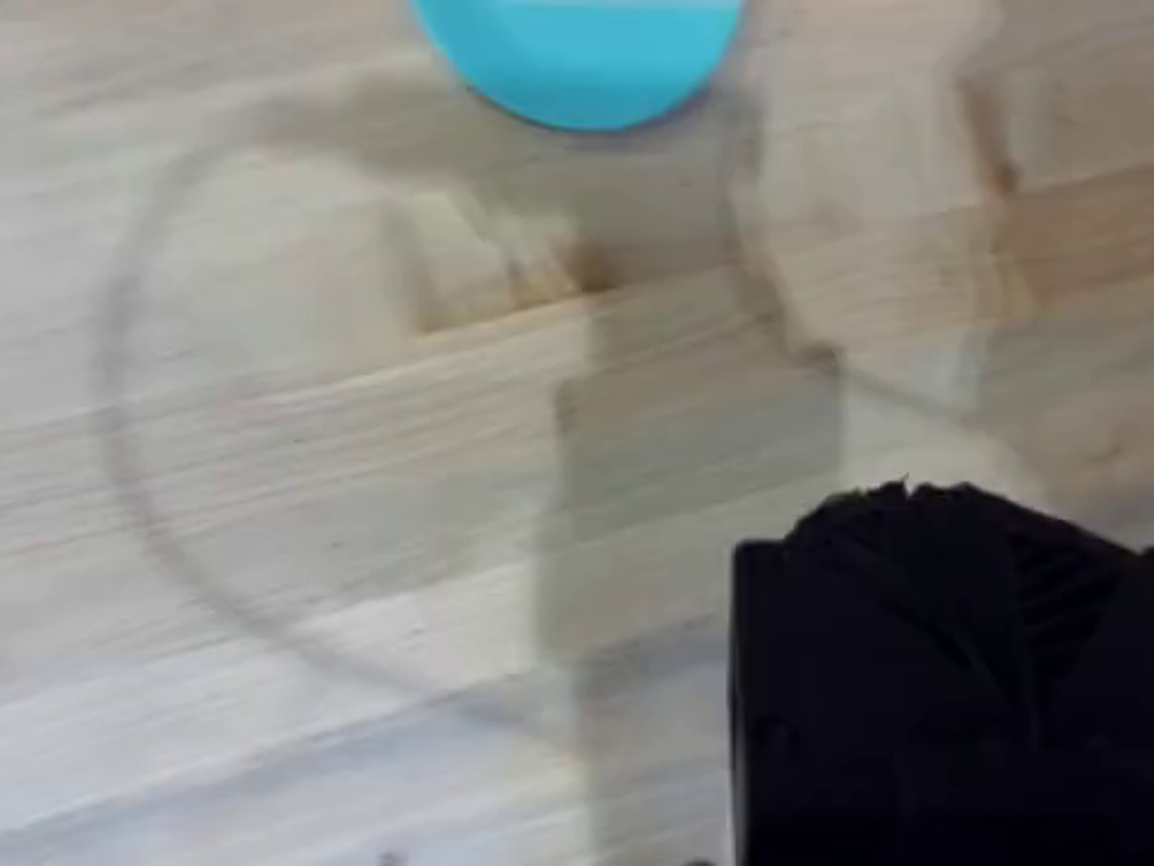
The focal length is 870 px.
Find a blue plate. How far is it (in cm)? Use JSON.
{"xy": [590, 63], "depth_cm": 29.7}
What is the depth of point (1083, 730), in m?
0.129
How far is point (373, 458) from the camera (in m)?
0.318
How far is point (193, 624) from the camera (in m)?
0.317
